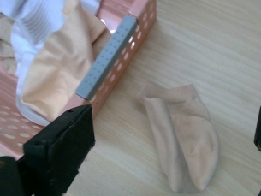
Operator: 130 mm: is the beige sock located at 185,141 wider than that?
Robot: No
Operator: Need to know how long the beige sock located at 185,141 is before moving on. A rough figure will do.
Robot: 122 mm
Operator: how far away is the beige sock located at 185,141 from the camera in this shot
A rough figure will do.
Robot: 215 mm
